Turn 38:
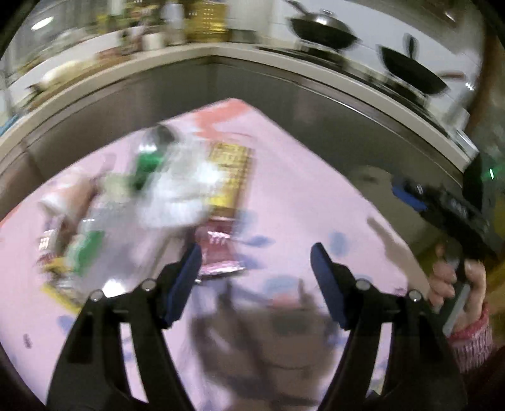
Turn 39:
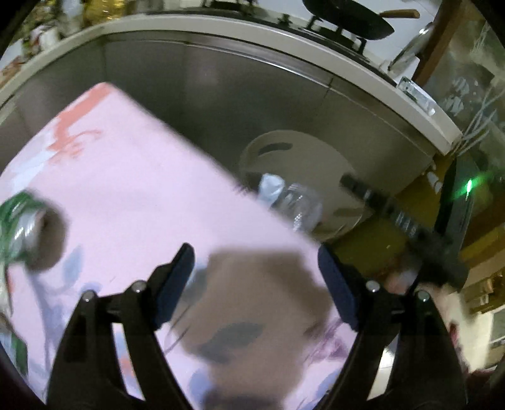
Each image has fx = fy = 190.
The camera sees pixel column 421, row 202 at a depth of 42.9 cm.
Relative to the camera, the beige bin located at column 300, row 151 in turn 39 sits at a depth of 38.0 cm.
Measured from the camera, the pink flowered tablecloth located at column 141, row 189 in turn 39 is 18.3 cm away.
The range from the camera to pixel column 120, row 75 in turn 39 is 45.4 cm.
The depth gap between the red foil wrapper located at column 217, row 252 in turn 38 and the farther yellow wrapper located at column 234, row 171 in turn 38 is 7.2 cm.
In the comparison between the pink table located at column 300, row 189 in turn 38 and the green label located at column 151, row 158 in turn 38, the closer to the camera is the green label.
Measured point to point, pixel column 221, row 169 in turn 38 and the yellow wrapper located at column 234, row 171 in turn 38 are 1.7 cm apart.
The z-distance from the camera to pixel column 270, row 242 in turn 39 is 19.2 cm.
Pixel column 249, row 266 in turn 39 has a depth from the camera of 17.8 cm.
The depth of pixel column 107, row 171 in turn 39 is 18.0 cm.
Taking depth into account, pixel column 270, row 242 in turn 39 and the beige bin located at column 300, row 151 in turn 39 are 24.7 cm apart.
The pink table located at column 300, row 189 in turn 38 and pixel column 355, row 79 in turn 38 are 44.7 cm apart.
